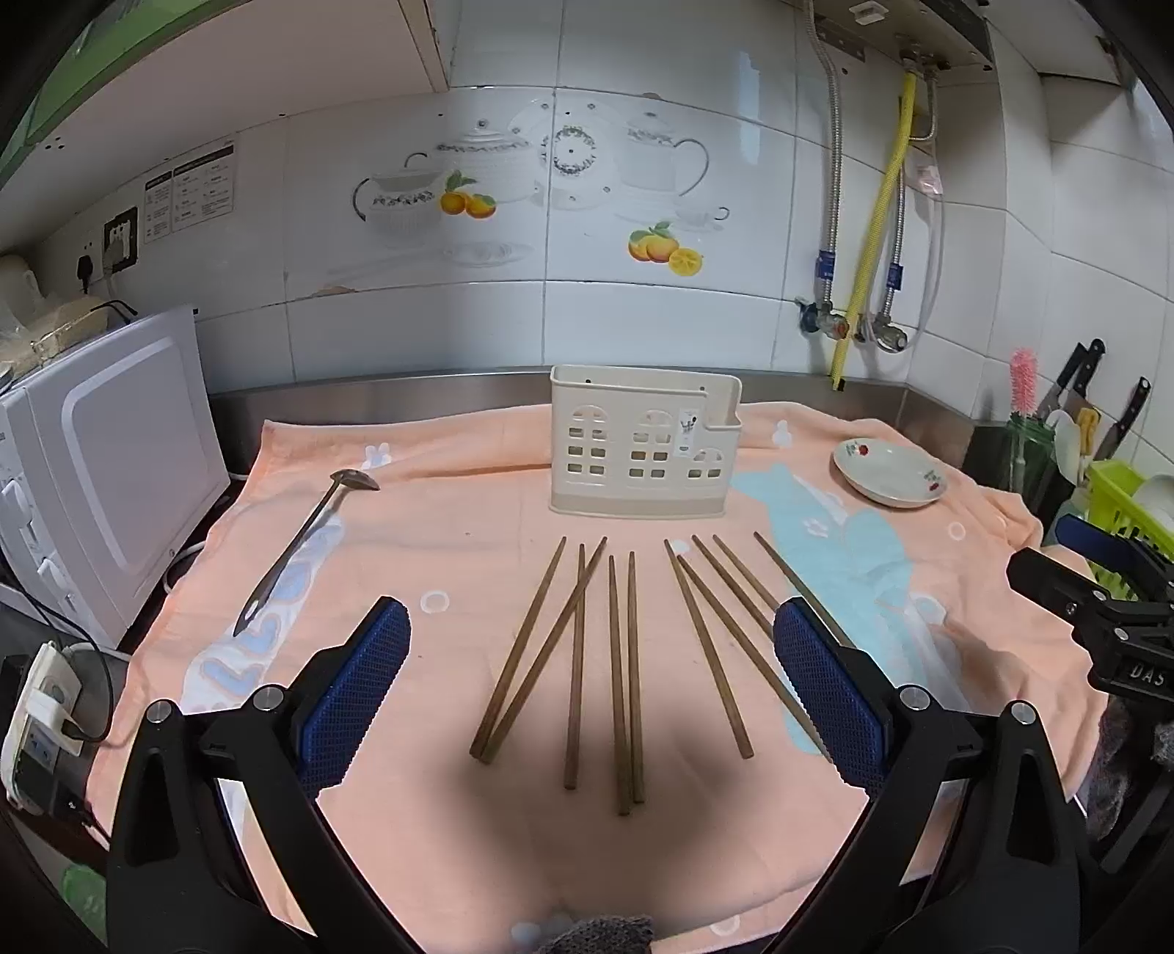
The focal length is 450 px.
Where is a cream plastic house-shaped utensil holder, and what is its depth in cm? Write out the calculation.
Location: (642, 442)
Opposite edges: (552, 439), (736, 447)
Size in the image = sqrt((736 - 552)^2 + (447 - 439)^2) = 184 px
True size ≈ 18.8 cm
Distance = focal length * true size / size in the image = 450 * 18.8 / 184 = 46.0 cm
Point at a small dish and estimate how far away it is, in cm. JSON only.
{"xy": [894, 475], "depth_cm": 57.1}
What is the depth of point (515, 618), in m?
0.339
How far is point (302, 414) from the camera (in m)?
0.485
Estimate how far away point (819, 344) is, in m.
0.613
